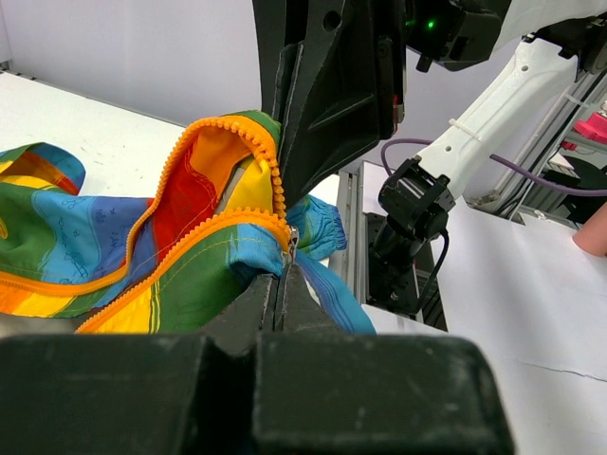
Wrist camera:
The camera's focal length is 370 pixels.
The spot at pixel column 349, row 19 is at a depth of 16cm.
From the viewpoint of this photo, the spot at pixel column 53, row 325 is 34cm away.
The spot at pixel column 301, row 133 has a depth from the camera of 15cm.
